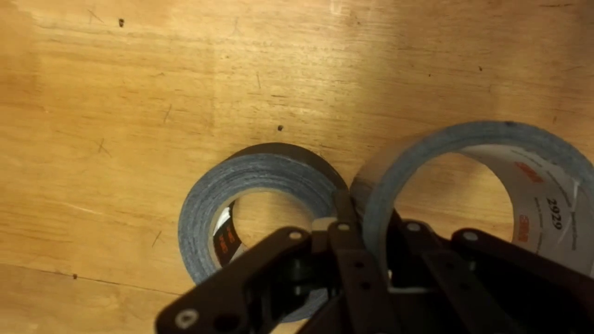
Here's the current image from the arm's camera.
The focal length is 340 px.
What depth does the camera see the surface at (309,81) at? I need it in inches. No need to be exact.

10

what is distance of the silver roll at (552,208) to the camera
I need it in inches. No need to be exact.

6

Distance of the black roll at (204,217) from the lens? I need it in inches. No need to be exact.

9

Give me the depth of the surface at (236,43). I need it in inches. No need to be exact.

10

